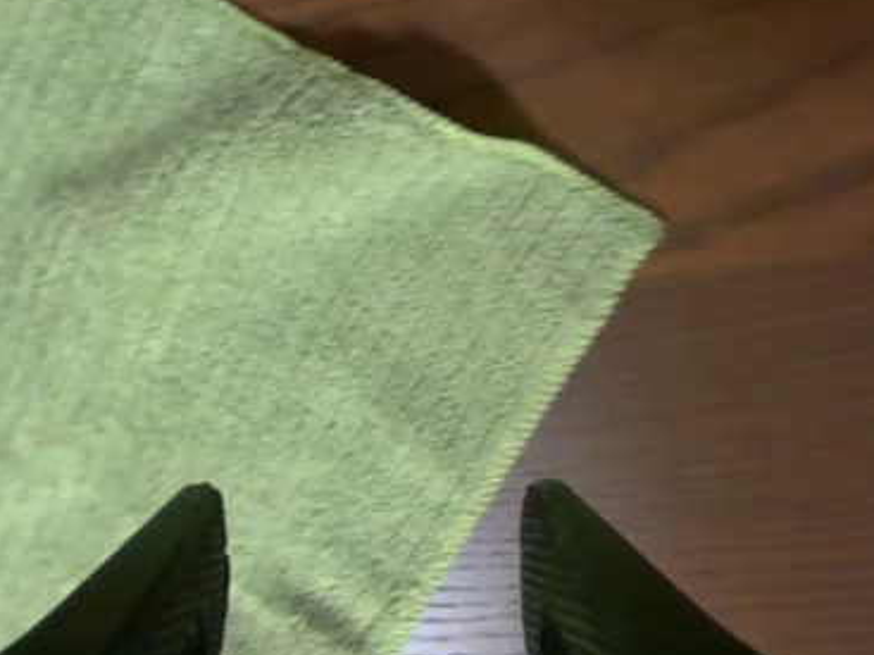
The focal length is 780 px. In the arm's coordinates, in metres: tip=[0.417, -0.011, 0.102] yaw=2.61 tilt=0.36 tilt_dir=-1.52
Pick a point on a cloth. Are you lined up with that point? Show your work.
Cloth: at (63, 260)
Where the gripper would land: (452, 335)
Gap right in the picture: about -0.114 m
Gap up in the picture: about 0.016 m
Picture right, in the arm's axes = (cos(yaw), sin(yaw)) = (cos(2.61), sin(2.61)) = (-0.862, 0.507)
Picture up, in the arm's axes = (-sin(yaw), cos(yaw)) = (-0.507, -0.862)
Move = gap right * picture right + gap up * picture up = -0.114 * (-0.862, 0.507) + 0.016 * (-0.507, -0.862) = (0.090, -0.072) m
Target = tip + move = (0.417, -0.011) + (0.090, -0.072) = (0.507, -0.083) m
Length of the move = sqrt(0.090^2 + (-0.072)^2) = 0.115 m
Lined up (within 0.02 m)? 0.115 >= 0.02, so no
